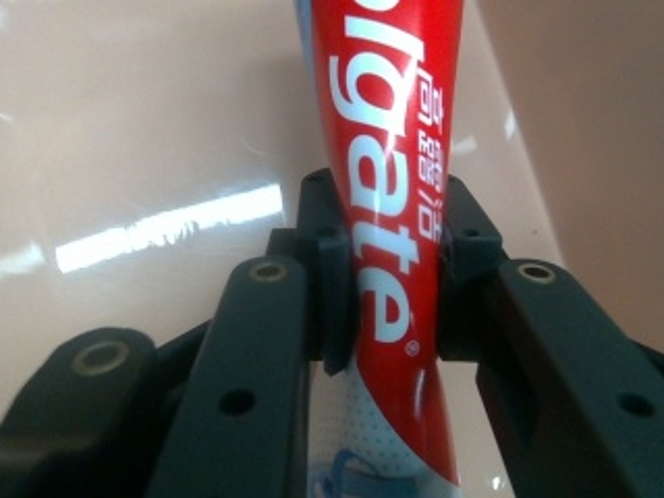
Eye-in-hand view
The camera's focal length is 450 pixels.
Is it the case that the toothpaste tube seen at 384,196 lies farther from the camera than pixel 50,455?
yes
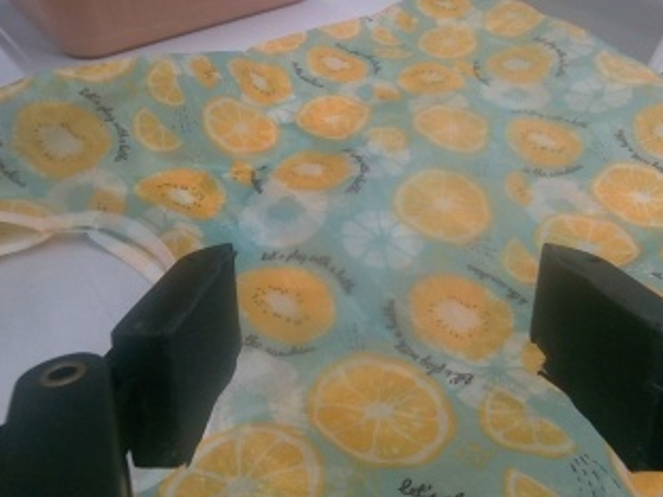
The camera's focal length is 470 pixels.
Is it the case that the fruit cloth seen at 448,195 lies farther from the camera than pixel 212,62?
no
